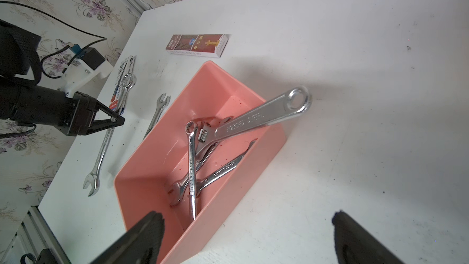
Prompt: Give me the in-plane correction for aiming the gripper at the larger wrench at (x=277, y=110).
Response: right: 1.3 in / up: 0.7 in

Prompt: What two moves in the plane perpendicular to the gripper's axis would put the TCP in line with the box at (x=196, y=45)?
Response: left: 4.5 in / up: 1.8 in

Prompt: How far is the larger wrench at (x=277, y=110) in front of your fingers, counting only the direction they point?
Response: roughly 3.9 in

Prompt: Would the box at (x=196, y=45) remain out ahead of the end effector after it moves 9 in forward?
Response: yes

